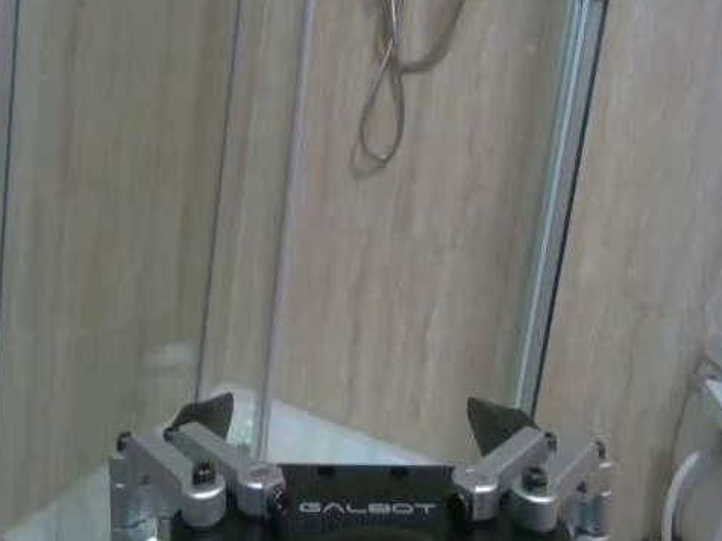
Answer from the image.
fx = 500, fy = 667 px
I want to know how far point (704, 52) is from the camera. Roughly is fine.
Its depth is about 1.1 m.
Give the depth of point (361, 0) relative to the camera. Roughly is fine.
It's about 1.3 m away.
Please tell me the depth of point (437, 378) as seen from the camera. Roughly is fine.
I'd say 1.3 m.
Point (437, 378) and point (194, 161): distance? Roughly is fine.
That's roughly 0.7 m.
